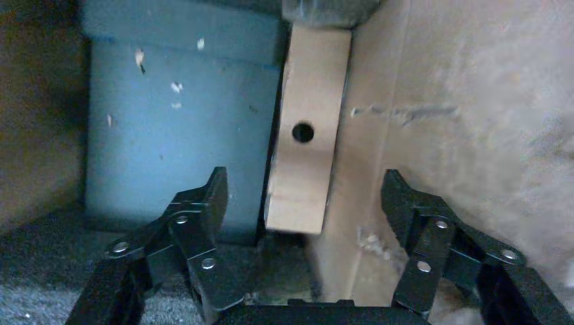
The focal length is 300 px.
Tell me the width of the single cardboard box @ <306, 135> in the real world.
about 5.1 centimeters
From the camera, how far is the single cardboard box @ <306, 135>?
about 26.5 centimeters
